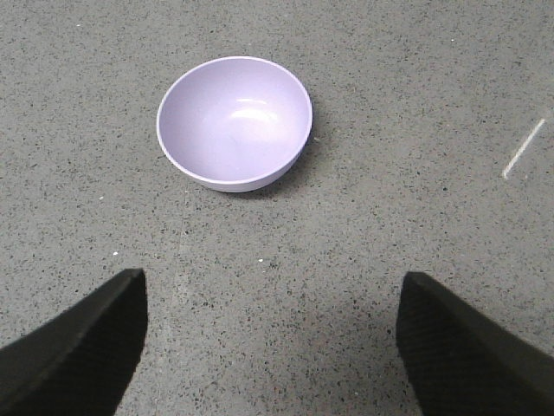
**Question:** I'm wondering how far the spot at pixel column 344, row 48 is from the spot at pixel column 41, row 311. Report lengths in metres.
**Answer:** Roughly 0.391 m

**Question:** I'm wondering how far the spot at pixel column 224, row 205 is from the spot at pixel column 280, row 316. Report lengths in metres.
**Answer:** Roughly 0.112 m

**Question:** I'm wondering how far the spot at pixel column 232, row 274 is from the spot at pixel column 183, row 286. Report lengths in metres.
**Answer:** Roughly 0.042 m

